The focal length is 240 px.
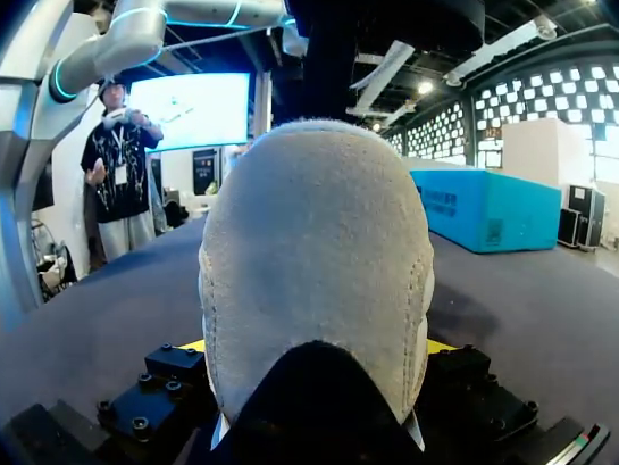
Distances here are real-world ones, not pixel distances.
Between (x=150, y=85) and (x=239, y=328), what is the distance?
222.5 cm

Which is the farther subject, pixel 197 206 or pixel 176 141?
pixel 197 206

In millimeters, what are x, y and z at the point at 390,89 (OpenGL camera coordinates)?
(2196, 4058, -5571)

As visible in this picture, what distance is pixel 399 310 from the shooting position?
5.2 centimetres

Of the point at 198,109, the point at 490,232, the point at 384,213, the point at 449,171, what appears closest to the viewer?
the point at 384,213

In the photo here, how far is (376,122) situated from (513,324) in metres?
6.999

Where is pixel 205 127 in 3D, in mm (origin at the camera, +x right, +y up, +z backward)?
(-833, 840, -1648)

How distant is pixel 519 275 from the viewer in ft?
0.765

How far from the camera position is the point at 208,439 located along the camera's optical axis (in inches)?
2.84

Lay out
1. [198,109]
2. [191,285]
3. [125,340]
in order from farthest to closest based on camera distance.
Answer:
[198,109]
[191,285]
[125,340]

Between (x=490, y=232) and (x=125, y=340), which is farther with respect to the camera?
(x=490, y=232)

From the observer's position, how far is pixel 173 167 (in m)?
3.765

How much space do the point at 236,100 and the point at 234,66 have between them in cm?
383.4

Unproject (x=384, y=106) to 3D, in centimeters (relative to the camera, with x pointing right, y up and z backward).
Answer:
(213.1, 371.2, -604.0)

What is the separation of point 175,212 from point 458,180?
12.399 feet

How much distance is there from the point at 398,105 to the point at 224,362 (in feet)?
24.457

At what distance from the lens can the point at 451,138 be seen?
5.311 metres

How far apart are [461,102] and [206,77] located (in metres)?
6.257

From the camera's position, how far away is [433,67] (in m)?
4.157

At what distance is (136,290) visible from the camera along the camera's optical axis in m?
0.224

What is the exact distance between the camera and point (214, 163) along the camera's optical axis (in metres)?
4.647

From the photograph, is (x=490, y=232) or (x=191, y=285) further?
(x=490, y=232)

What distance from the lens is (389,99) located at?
5888 millimetres
